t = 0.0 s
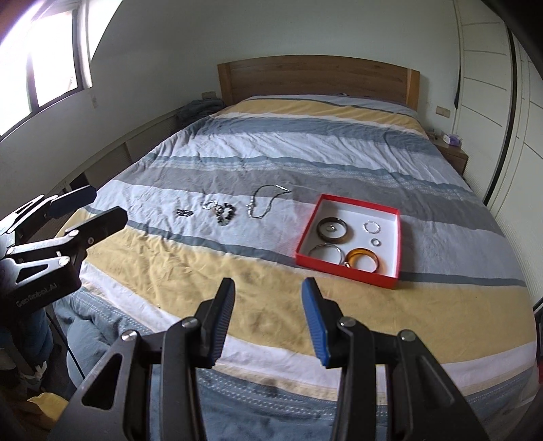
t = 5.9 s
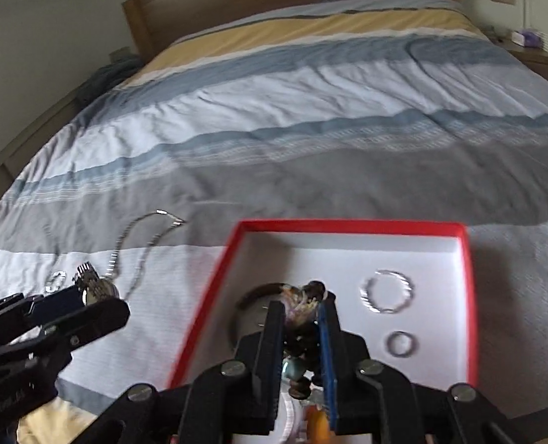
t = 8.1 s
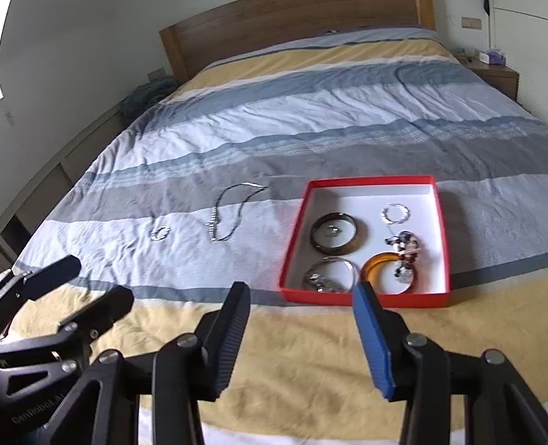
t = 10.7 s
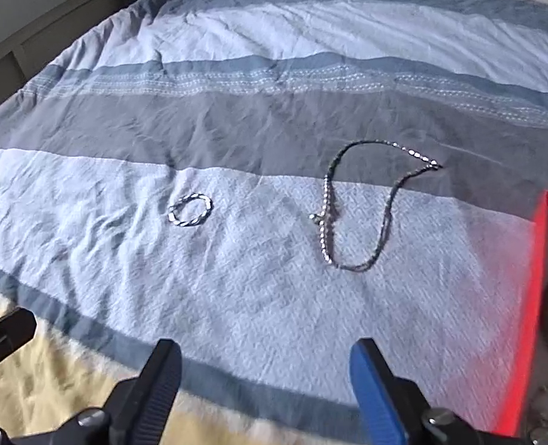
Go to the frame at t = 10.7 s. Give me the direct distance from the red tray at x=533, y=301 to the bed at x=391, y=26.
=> About 538 mm
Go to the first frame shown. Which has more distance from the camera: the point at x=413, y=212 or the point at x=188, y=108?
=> The point at x=188, y=108
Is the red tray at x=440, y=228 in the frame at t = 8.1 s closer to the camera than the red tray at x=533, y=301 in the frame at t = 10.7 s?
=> No
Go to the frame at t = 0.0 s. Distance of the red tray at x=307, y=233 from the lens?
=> About 442 mm
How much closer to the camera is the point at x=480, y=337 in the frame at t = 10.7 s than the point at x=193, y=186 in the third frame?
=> 403 mm
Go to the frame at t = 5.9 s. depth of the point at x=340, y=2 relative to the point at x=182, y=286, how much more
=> About 799 mm
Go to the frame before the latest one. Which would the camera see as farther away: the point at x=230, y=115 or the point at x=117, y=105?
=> The point at x=117, y=105
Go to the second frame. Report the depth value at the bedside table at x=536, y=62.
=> About 920 mm
